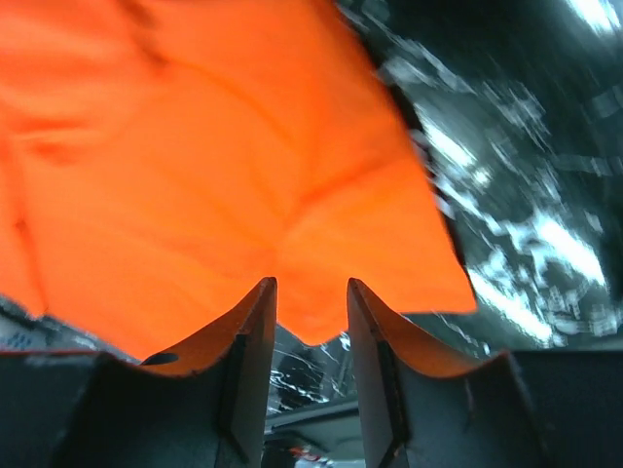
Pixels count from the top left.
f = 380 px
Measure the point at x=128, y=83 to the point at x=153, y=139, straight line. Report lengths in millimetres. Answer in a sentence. The distance of the point at x=128, y=83 from the point at x=153, y=139 is about 36 mm.
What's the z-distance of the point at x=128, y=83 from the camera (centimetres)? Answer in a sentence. The range from the camera to the point at x=128, y=83 is 20.1 cm.
